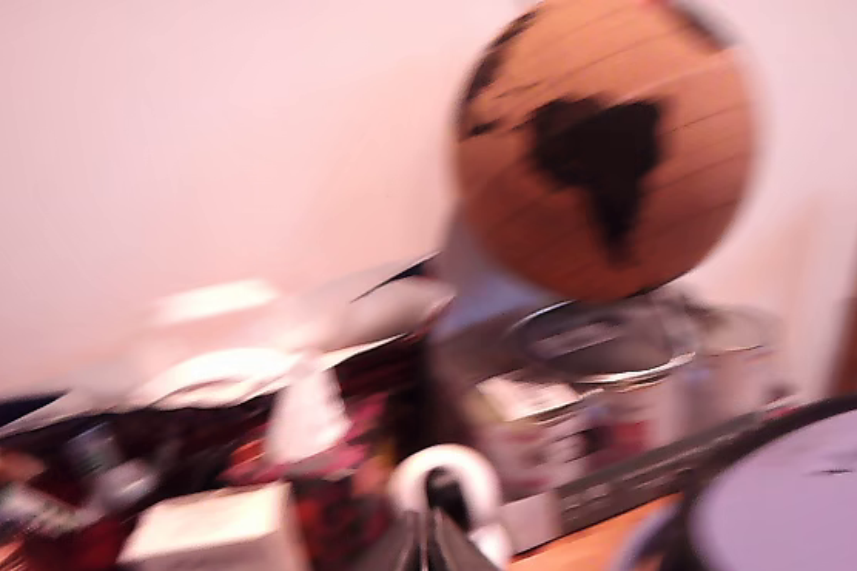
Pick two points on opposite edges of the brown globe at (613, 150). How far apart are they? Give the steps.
Physical size ≈ 20.9 cm
Edge pixels: (457, 150), (749, 150)
Apparent size = 749 - 457 = 292 px
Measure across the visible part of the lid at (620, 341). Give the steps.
Physical size ≈ 15.5 cm
Edge pixels: (521, 350), (690, 335)
Apparent size = √((690 - 521)² + (350 - 335)²) = 170 px
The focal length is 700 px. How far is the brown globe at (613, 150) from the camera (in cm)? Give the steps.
Depth = focal length × physical size / apparent size = 700 × 20.9 / 292 = 50.1 cm
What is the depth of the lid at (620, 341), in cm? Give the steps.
Depth = focal length × physical size / apparent size = 700 × 15.5 / 170 = 63.8 cm
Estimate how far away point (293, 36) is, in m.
0.586
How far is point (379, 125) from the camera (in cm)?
63.6
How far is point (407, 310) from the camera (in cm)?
55.4
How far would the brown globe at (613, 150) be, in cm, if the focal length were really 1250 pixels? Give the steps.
Depth = focal length × physical size / apparent size = 1250 × 20.9 / 292 = 89.5 cm
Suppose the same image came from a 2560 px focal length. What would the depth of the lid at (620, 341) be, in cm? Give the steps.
Depth = focal length × physical size / apparent size = 2560 × 15.5 / 170 = 233.4 cm
